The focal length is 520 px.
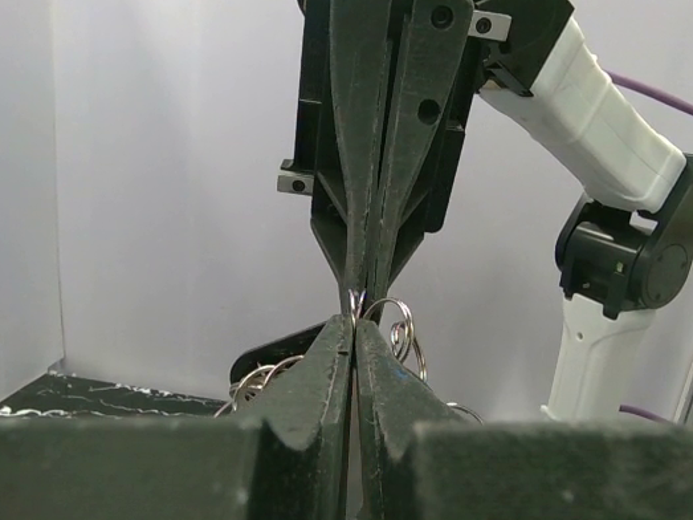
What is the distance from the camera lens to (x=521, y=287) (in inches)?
30.20

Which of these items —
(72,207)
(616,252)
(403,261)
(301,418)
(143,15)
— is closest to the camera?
(301,418)

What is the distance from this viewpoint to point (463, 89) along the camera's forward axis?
0.217 metres

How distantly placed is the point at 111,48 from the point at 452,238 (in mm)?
573

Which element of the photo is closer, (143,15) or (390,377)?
(390,377)

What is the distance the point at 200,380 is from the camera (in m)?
0.888

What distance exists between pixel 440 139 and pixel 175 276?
716 millimetres

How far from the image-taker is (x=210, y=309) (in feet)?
2.802

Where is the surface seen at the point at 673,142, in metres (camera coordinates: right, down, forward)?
(0.445, -0.160, 0.690)

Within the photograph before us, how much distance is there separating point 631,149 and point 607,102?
0.047 metres

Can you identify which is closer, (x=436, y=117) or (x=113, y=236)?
(x=436, y=117)

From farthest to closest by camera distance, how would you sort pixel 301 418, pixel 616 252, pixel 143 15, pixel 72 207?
1. pixel 72 207
2. pixel 143 15
3. pixel 616 252
4. pixel 301 418

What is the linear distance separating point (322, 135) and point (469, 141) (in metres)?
0.550

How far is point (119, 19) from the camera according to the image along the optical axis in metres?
0.753

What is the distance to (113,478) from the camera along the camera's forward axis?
32 millimetres

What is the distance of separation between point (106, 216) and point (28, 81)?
220 millimetres

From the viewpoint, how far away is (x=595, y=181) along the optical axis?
1.290ft

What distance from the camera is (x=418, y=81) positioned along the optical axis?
0.185m

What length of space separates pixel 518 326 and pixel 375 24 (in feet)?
2.230

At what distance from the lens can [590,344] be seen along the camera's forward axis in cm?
45.0

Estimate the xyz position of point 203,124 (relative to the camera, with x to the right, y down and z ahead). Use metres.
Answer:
(-0.211, -0.200, 0.773)

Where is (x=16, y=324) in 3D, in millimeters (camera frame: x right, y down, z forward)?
(-515, 101, 815)

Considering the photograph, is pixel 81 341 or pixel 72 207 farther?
pixel 81 341
